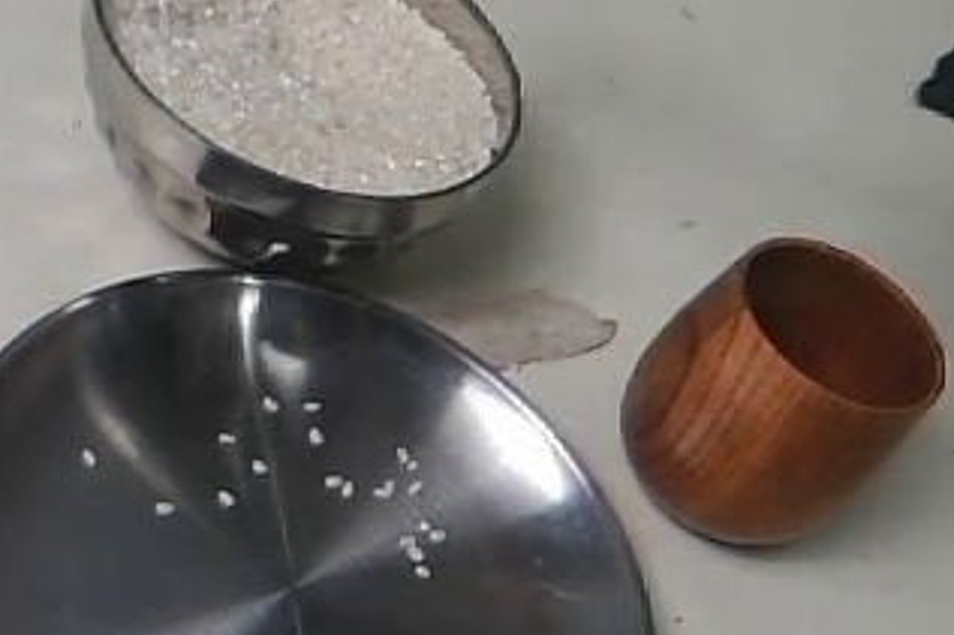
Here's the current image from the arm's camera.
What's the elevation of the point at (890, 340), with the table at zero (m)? Its height is 0.066 m.
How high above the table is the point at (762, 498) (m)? It's 0.032 m up.
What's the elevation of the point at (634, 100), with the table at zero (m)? It's 0.000 m up.
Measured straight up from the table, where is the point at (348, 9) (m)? It's 0.053 m up.
